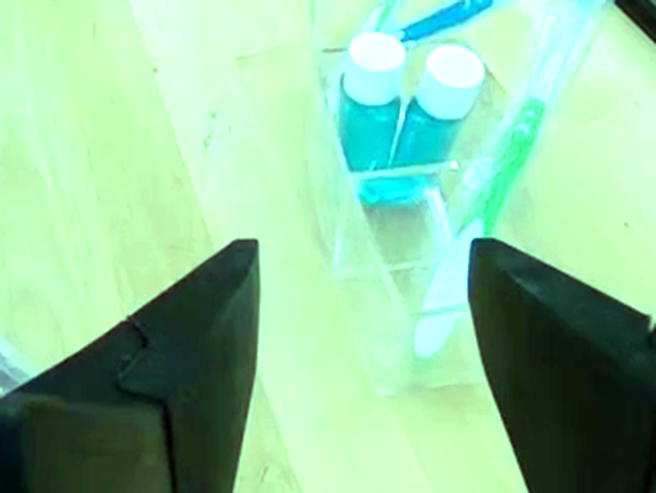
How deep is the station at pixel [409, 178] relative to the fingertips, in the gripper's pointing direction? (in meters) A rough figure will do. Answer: 0.17 metres.
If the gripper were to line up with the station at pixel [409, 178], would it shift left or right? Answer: For the station at pixel [409, 178], it's right.
